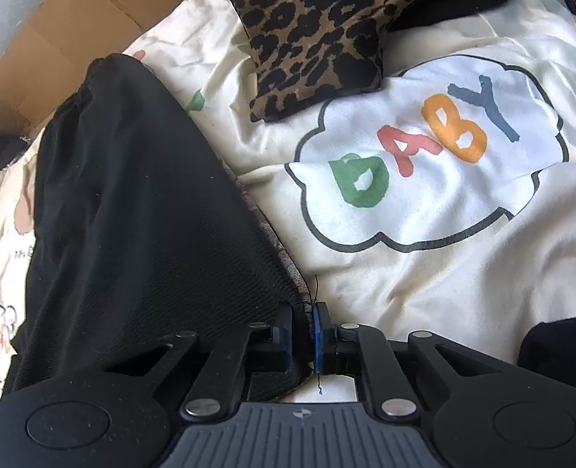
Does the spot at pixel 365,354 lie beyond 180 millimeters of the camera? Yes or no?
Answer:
No
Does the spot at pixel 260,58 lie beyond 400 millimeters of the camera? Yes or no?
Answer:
No
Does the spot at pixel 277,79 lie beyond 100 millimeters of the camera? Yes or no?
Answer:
Yes
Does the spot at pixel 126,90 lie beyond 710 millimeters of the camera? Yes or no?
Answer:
No
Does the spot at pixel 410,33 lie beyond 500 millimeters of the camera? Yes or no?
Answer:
No
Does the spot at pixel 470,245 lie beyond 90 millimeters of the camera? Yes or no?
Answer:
Yes
